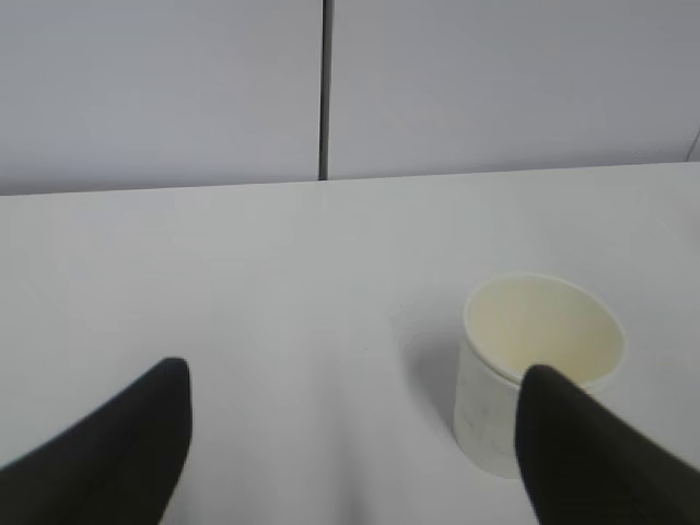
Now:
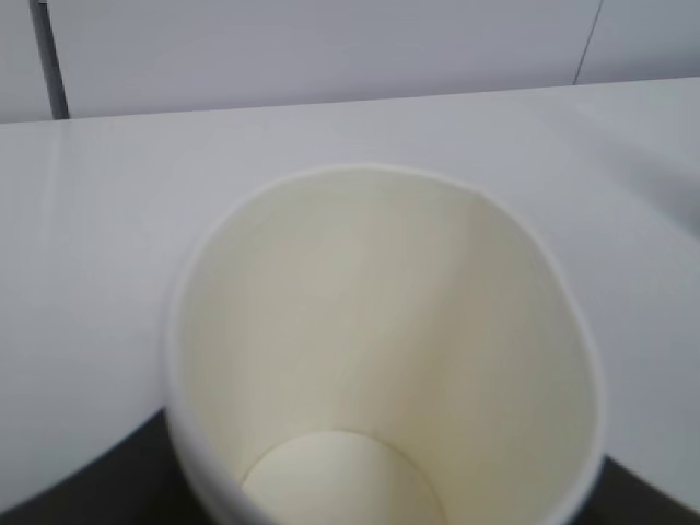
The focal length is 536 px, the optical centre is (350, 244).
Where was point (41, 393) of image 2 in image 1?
[351, 345]
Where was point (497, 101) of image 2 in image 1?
[612, 176]
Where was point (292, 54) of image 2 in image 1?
[462, 144]
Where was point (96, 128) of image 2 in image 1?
[341, 194]
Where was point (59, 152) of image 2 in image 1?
[326, 211]
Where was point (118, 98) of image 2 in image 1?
[351, 173]
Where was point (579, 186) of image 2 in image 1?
[659, 255]
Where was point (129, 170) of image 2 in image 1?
[365, 225]
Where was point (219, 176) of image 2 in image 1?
[416, 233]
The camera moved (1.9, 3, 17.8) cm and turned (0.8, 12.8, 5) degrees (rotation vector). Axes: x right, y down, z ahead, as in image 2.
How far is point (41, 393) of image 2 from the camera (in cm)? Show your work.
Same point in image 1: (351, 345)
Lens distortion: small
Corrected for the turn = (351, 345) rotated by (-0.8, -12.8, -5) degrees = (239, 360)
Shift in x = 239 − 41 = 198 px
Pixels from centre = 239 − 350 = -111 px
Depth = (focal length × move right − pixels from centre × move ahead) ÷ shift = (536 × 1.9 − (-111) × 17.8) ÷ 198 = (1018.4 − (-1975.8)) ÷ 198 = 2994.2 ÷ 198 = 15.1 cm
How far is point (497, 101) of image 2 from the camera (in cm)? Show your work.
Same point in image 1: (612, 176)
Lens distortion: small
Corrected for the turn = (612, 176) rotated by (-0.8, -12.8, -5) degrees = (470, 173)
Shift in y = 173 − 101 = 72 px
Pixels from centre = 173 − 244 = -71 px
Depth = (focal length × move down − pixels from centre × move ahead) ÷ shift = (536 × 3 − (-71) × 17.8) ÷ 72 = (1608 − (-1263.8)) ÷ 72 = 2871.8 ÷ 72 = 39.9 cm
